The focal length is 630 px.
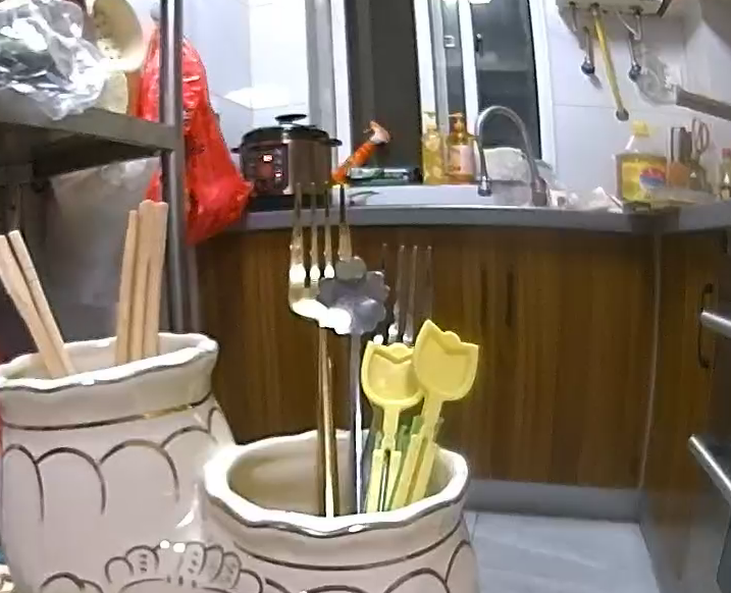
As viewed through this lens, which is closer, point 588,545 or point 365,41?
point 588,545

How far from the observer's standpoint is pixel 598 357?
4.851 ft

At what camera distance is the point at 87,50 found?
66.6cm

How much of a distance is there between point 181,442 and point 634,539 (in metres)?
1.509

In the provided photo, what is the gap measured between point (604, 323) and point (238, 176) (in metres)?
0.957

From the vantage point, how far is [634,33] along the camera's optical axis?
6.085 feet

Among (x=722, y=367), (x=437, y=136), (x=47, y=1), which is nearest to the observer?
(x=47, y=1)

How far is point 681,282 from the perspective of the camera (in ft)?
3.993

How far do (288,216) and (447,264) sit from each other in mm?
422

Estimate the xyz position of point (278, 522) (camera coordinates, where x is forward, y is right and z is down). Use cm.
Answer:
(15.0, -2.2, 5.7)

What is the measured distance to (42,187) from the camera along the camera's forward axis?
1.038 m

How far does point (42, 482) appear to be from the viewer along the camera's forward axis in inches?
6.53

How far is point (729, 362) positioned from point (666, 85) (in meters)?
1.333

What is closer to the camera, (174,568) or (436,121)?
(174,568)

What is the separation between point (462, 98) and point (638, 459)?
1.367 meters

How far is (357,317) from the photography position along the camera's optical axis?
0.760ft

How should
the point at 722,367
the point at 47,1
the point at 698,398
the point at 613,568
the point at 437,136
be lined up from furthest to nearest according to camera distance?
1. the point at 437,136
2. the point at 613,568
3. the point at 698,398
4. the point at 722,367
5. the point at 47,1

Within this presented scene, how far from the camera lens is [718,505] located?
868 millimetres

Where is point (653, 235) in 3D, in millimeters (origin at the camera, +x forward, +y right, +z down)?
(1421, 694, -179)

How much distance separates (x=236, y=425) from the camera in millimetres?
1734

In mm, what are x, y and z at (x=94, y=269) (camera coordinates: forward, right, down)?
(1079, -489, -67)

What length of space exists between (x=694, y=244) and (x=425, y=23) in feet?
4.775

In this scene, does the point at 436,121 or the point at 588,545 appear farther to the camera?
the point at 436,121
